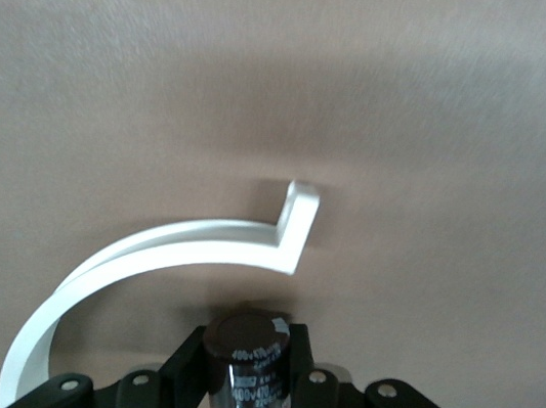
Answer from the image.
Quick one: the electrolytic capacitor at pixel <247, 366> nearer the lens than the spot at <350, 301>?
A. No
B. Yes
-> B.
